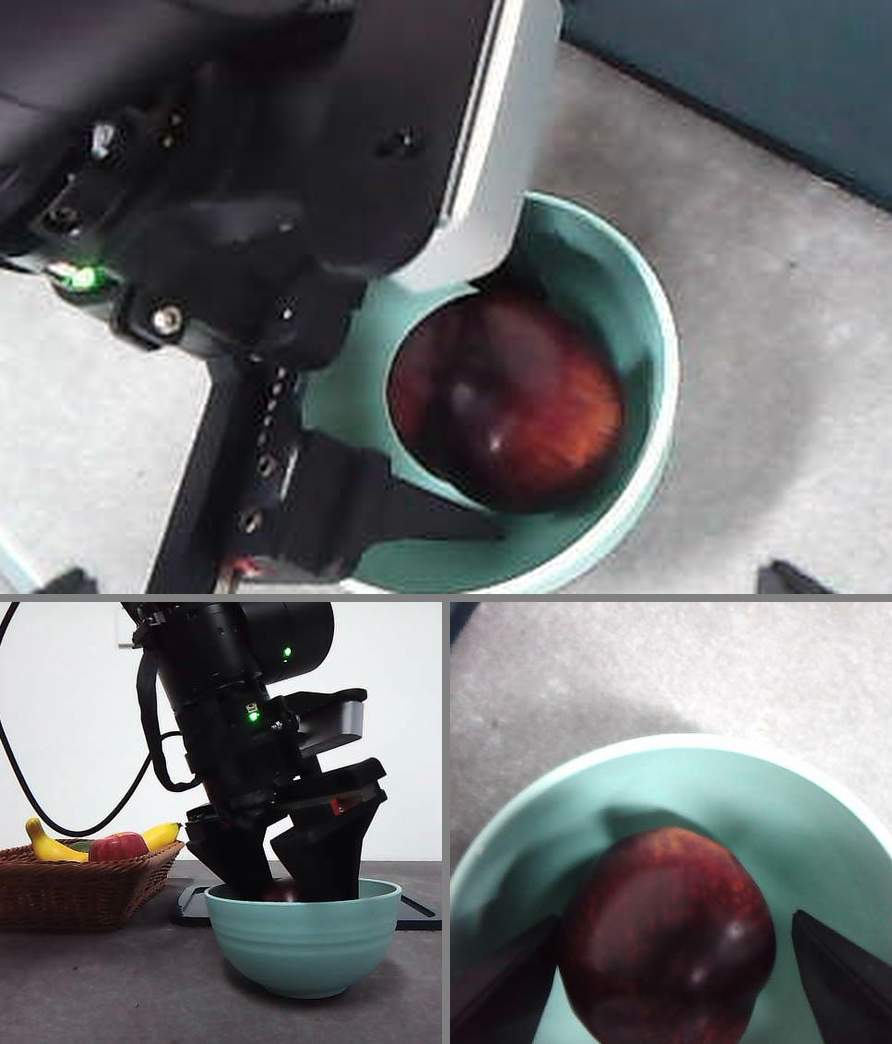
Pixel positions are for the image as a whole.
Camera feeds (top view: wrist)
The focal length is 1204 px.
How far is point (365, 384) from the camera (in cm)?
34.9
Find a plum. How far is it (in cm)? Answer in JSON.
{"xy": [507, 400], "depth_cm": 30.6}
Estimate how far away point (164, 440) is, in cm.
41.3
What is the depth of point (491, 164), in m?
0.194
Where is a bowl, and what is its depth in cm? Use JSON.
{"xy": [644, 400], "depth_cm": 31.8}
